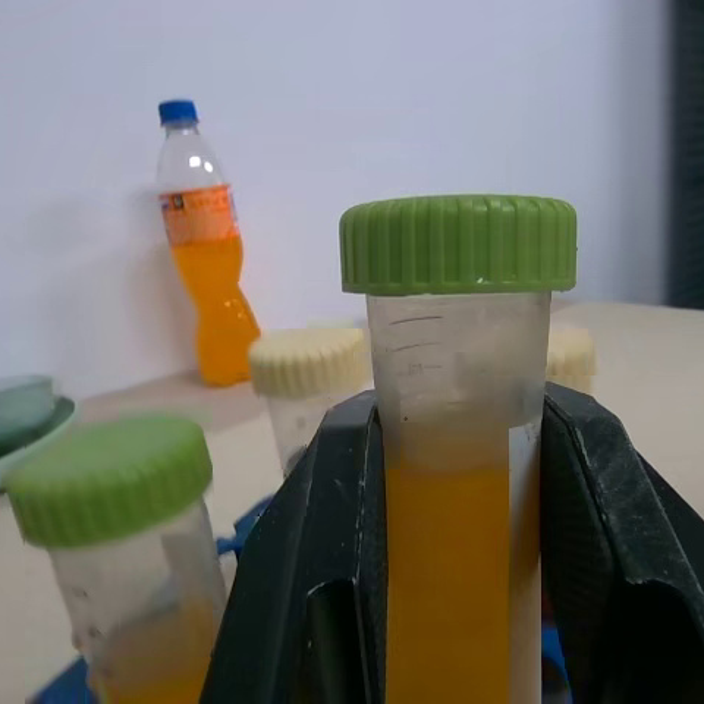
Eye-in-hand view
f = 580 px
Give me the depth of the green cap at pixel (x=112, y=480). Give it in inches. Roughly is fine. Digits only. 4
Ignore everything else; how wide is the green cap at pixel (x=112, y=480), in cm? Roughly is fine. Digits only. 4
